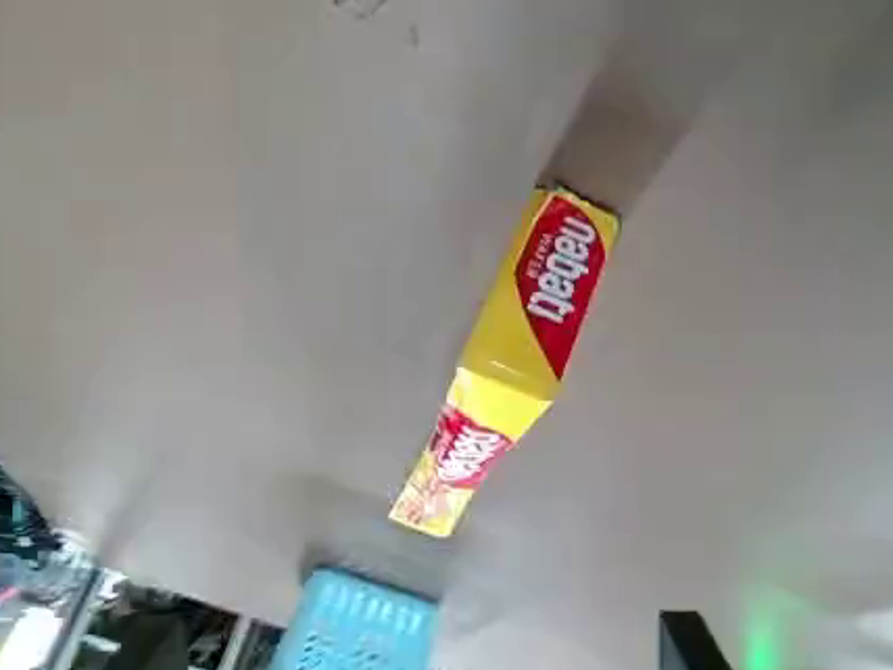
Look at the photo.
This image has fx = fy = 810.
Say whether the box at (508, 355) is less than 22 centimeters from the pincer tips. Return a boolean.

True

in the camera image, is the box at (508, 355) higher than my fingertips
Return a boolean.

True

